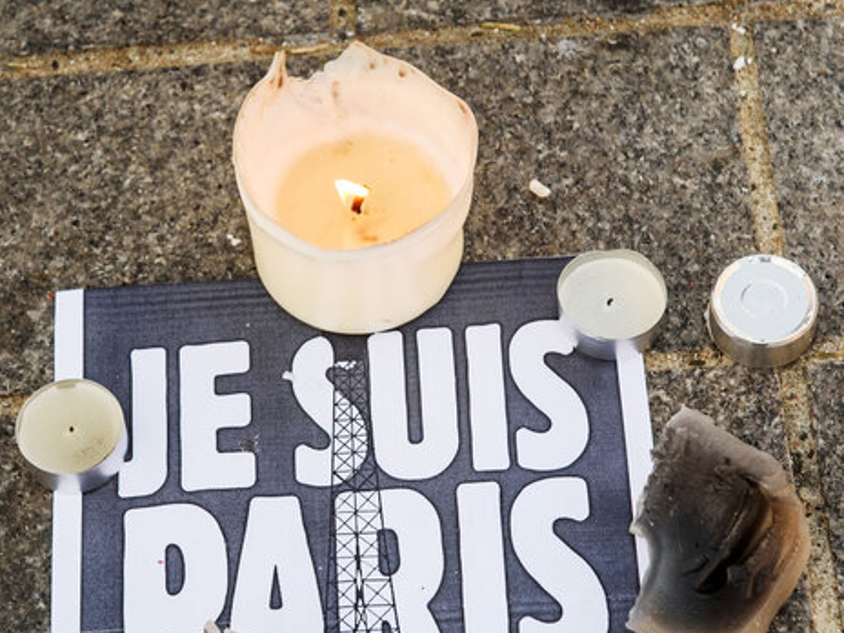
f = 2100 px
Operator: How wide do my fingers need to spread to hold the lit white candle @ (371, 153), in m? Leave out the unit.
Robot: 0.078
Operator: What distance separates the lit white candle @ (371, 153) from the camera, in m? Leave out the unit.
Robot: 0.725
